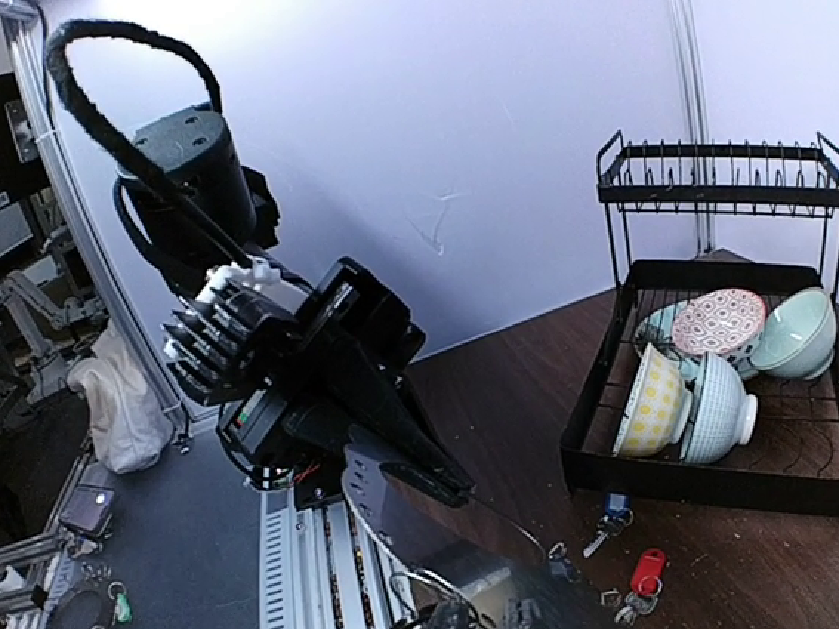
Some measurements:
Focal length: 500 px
Q1. which way does the dish rack near (792, 477) need to move to get to the red-tagged key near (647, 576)? left or right?
(A) left (B) right
A1. (A) left

Q2. In screen terms, is the red-tagged key up or down from the dish rack near (792, 477)?
(A) up (B) down
A2. (B) down

Q3. do the fingertips overshoot the dish rack near (792, 477) when the gripper goes 14 cm forward?
(A) No (B) Yes
A3. (A) No

